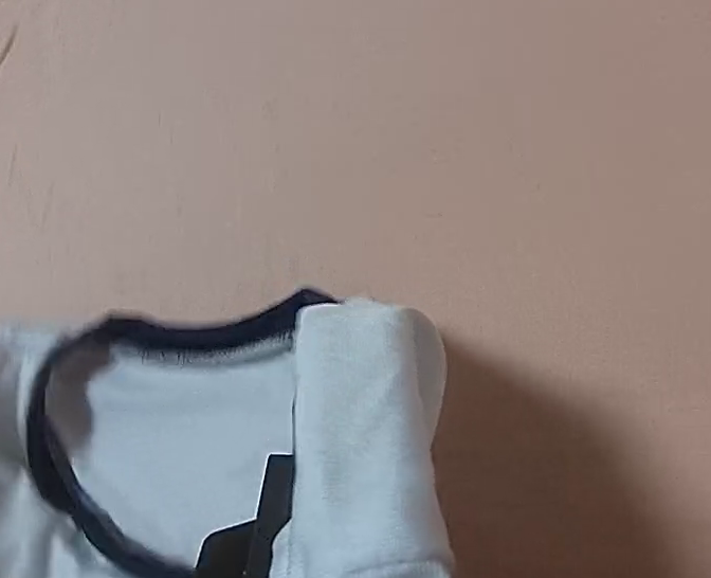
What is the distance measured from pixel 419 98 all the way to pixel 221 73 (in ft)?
0.397

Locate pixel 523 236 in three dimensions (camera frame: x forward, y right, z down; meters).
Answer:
(0.205, 0.053, -0.017)

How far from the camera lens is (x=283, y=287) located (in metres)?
0.244

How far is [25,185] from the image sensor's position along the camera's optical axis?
14.94 inches

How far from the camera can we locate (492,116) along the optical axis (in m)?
0.228

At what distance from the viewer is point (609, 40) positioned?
215mm

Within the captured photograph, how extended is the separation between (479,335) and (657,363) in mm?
55

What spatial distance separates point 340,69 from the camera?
0.905 feet

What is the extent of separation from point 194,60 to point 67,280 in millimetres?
135

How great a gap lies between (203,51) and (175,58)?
0.023 meters

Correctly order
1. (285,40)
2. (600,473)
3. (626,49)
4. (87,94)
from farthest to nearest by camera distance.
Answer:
(87,94)
(285,40)
(626,49)
(600,473)

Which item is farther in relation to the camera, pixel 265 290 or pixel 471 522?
pixel 265 290

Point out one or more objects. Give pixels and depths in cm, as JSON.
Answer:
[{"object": "shirt", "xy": [169, 447], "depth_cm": 23.8}]

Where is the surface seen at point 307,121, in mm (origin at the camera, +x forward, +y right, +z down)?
(273, -20, -71)

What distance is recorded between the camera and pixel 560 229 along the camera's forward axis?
0.200 meters

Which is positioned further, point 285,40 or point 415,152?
point 285,40

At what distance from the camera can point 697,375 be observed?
163mm

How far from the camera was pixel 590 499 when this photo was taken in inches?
6.49
